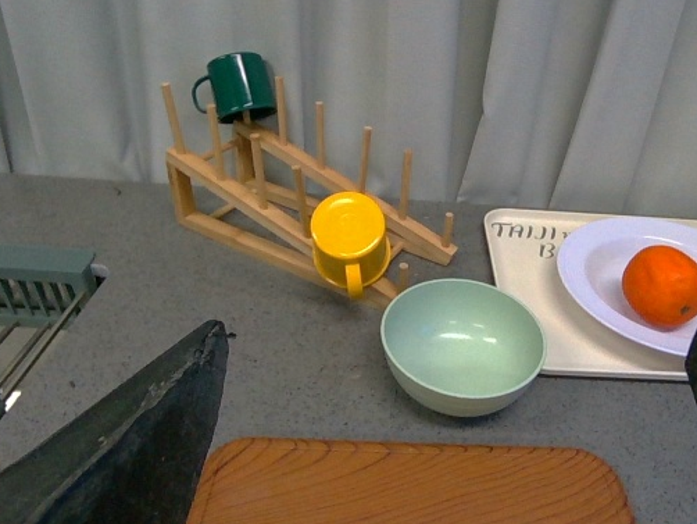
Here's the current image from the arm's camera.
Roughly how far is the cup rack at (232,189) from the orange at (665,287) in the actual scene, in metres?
0.446 m
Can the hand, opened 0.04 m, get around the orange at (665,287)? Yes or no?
No
